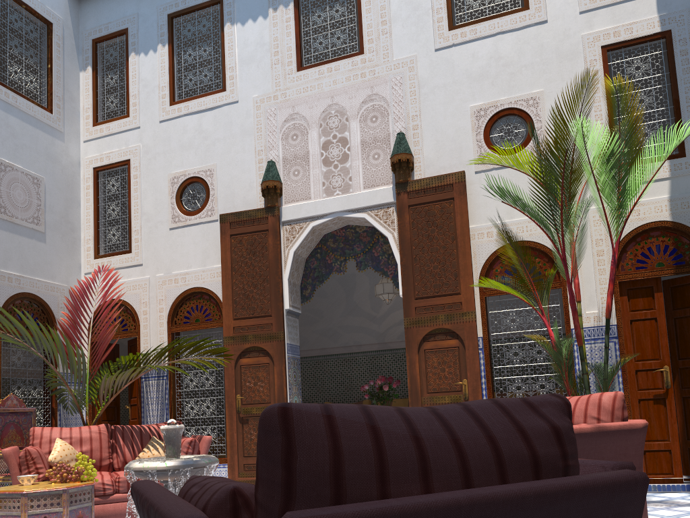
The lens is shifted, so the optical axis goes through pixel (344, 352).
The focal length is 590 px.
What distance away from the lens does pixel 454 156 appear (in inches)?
189

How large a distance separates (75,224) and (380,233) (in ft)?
10.4

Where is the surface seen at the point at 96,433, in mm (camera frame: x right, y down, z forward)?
(-1865, 606, 4421)

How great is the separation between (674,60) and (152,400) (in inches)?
203

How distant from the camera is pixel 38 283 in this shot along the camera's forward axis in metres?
5.54

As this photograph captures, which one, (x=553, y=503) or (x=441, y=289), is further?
(x=441, y=289)

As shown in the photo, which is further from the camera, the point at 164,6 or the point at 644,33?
the point at 164,6

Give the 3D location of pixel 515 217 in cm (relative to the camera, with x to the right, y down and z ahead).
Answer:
(133, -105, 461)

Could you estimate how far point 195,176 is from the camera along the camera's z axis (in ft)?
18.6

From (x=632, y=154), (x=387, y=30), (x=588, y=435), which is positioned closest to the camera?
(x=588, y=435)

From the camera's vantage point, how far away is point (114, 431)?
4547 millimetres

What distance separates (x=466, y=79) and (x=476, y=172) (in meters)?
0.79

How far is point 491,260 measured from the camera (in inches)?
183

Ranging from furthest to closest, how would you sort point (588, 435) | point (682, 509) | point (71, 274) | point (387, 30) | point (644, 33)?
point (71, 274) → point (387, 30) → point (644, 33) → point (682, 509) → point (588, 435)

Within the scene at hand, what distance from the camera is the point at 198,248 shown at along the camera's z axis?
5.60m

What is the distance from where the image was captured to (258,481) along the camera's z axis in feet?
2.66

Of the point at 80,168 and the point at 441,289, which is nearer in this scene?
the point at 441,289

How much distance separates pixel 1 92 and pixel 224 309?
2.81 m

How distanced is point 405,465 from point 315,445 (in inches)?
5.0

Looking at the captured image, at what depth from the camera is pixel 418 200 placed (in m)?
4.82

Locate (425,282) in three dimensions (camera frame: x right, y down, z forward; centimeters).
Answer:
(65, -56, 474)

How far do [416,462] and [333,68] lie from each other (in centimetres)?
519

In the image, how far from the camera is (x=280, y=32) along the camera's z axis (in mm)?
5465
